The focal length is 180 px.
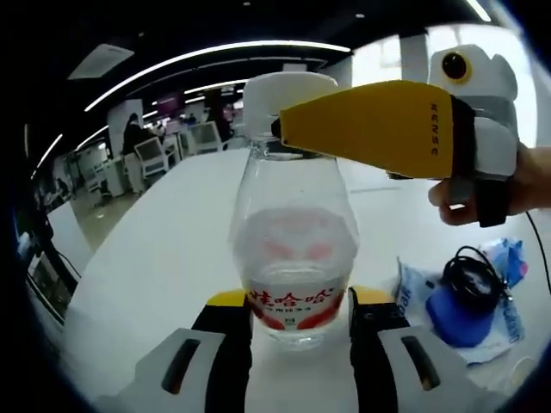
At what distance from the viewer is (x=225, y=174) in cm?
52.0

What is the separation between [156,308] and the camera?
145 mm

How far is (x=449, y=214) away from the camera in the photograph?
0.098 metres

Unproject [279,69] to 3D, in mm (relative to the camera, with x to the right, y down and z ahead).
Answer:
(-419, -4504, 4469)

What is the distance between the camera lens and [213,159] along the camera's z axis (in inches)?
27.90

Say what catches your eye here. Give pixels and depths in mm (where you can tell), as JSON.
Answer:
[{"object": "blue-and-white packet", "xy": [495, 323]}, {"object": "black cable coil", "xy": [465, 275]}, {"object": "white tabletop", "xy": [164, 258], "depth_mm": 218}, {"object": "red label", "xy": [297, 301], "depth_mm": 72}]

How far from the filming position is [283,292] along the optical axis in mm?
69

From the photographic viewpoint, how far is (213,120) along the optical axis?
85.62 inches

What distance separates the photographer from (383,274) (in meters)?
0.191

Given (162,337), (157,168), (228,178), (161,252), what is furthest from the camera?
(157,168)

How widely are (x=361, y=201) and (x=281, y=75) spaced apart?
0.333 metres

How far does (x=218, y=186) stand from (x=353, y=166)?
15.98 inches

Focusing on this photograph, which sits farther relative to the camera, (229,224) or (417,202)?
(417,202)

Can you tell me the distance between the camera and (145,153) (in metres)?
1.881

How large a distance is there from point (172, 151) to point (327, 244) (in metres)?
3.062

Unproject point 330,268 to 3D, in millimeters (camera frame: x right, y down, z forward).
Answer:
(15, 22, 68)

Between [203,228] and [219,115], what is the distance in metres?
2.551

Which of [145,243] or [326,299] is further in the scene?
[145,243]
